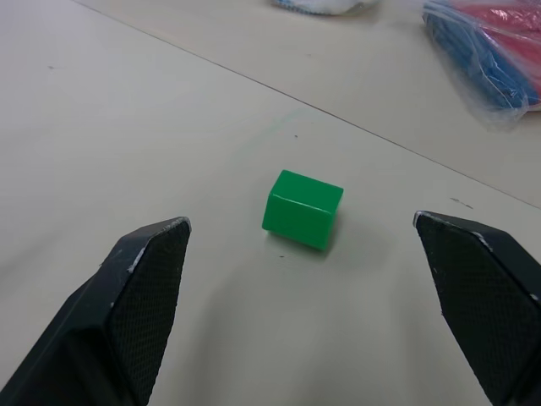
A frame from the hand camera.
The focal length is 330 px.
Tell me the distance from the viewpoint to pixel (480, 28). Reply in plain English.
I'd estimate 24.3 centimeters.

Estimate the distance between the camera and pixel (502, 273). Reply in plain English.
Looks like 6.4 centimeters.

Tell me by how much pixel (221, 331) is farther from the camera than pixel (171, 302). Reply in plain English.
I'd say 3.2 centimeters.

What's the distance from my viewpoint to pixel (106, 285)? Reply in plain English.
Approximately 6.1 centimeters.

Give me the range from the camera to pixel (186, 49). Reply in plain English.
Somewhere near 27.6 centimeters.

Is pixel (466, 190) more than 40 centimeters from where the picture was taken?
no

